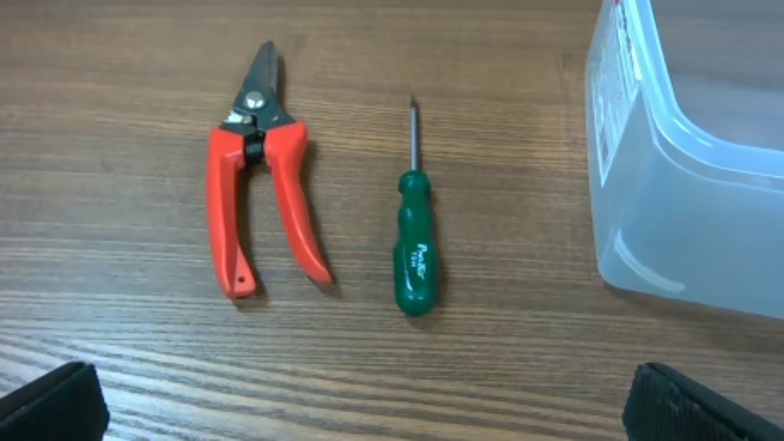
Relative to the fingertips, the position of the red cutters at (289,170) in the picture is higher.
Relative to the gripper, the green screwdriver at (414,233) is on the right.
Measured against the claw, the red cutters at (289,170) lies left.
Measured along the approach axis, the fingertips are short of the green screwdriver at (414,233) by 138mm.
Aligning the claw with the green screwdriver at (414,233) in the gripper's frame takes 19mm to the right and 49mm down.
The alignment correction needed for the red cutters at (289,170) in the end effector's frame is 38mm to the left and 35mm down.
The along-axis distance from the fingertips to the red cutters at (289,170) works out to 172mm.
